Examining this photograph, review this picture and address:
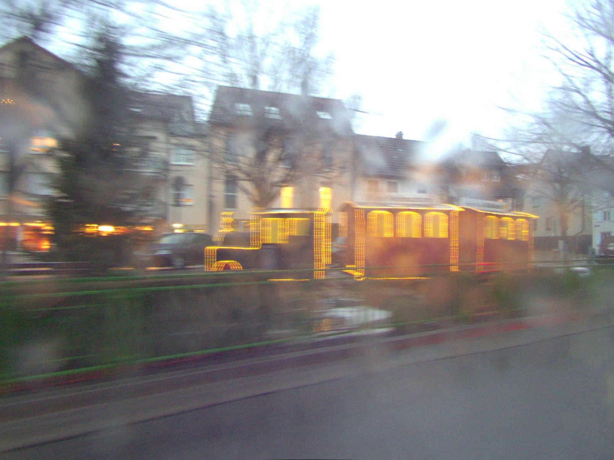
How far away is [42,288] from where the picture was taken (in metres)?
3.57

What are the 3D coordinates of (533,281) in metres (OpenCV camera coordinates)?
(4.43, 0.97, 7.28)

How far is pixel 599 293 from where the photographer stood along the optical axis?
8.30 m

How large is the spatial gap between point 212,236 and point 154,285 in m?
21.9

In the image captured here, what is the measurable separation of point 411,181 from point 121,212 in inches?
901

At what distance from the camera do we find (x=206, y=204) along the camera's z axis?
997 inches

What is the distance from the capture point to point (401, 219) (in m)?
10.4

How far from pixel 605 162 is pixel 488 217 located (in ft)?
11.5

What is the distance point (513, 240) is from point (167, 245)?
41.5ft

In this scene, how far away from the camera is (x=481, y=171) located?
72.0ft

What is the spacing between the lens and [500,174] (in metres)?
14.2

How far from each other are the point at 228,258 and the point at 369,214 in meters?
4.02

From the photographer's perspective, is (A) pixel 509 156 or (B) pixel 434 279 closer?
(B) pixel 434 279

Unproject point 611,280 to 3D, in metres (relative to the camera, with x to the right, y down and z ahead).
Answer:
(7.05, 1.13, 8.61)

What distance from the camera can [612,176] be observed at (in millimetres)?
11108

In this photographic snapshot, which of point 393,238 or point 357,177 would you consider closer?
point 393,238

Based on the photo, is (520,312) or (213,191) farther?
(213,191)

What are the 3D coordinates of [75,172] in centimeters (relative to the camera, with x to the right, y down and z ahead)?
(-645, -154, 1065)

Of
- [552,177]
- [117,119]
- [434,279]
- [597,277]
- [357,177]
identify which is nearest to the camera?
[117,119]

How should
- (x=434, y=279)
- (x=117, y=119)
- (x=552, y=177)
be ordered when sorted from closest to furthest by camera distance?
(x=117, y=119), (x=434, y=279), (x=552, y=177)

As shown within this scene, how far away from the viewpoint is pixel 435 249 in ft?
34.8

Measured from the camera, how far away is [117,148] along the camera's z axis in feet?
37.8

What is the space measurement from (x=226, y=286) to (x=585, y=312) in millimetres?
7009
